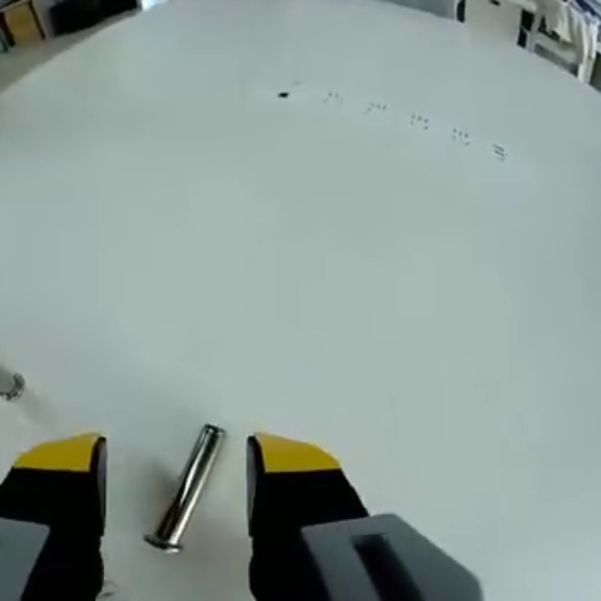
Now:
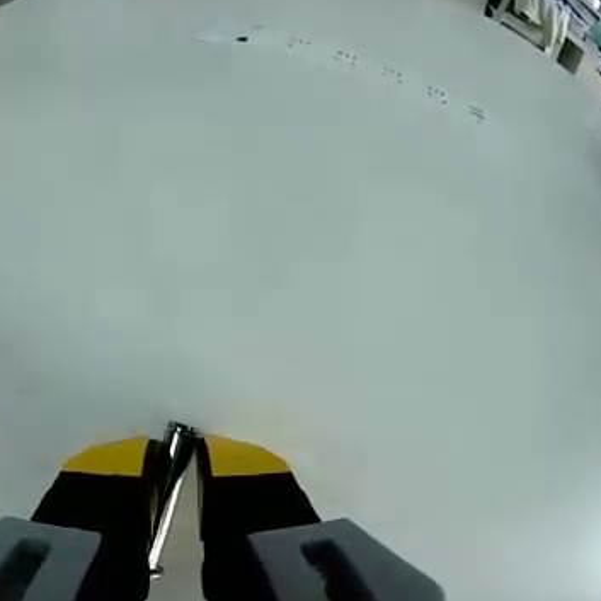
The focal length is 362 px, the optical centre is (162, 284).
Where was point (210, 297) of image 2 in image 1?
[250, 327]
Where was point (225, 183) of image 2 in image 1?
[266, 231]
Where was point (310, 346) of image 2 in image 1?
[332, 369]
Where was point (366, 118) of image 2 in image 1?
[392, 167]
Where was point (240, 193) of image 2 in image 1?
[278, 240]
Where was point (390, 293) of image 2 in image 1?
[404, 324]
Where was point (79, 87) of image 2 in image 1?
[138, 141]
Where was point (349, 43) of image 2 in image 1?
[380, 92]
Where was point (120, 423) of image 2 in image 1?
[171, 428]
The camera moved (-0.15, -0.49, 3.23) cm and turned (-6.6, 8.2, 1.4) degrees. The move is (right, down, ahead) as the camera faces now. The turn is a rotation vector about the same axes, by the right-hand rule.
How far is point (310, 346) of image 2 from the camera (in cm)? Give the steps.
In image 1: (332, 369)
Lens distortion: too large to triangulate
Depth ≈ 13.2 cm
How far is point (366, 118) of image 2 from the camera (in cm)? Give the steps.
In image 1: (392, 167)
Lens distortion: too large to triangulate
Depth ≈ 19.2 cm
